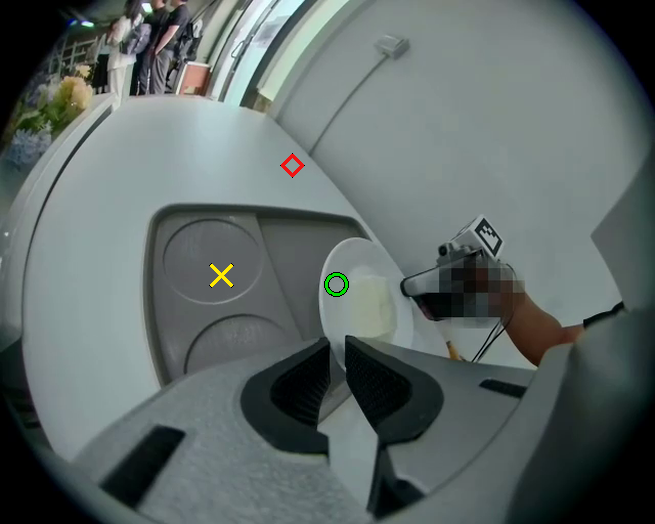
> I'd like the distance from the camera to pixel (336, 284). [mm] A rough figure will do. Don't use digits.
one hundred forty-one millimetres
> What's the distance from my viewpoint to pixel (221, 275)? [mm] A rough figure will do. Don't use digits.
one hundred seventeen millimetres
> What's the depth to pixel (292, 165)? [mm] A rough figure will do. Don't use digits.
three hundred forty-seven millimetres
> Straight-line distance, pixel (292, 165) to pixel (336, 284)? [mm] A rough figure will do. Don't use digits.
three hundred fifty millimetres
